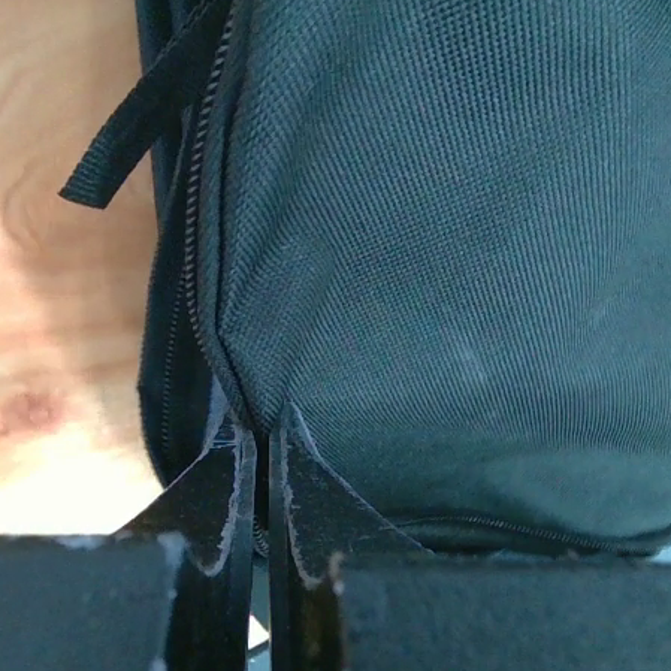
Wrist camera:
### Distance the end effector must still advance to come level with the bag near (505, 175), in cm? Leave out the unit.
3.6

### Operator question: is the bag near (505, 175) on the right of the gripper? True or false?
True.

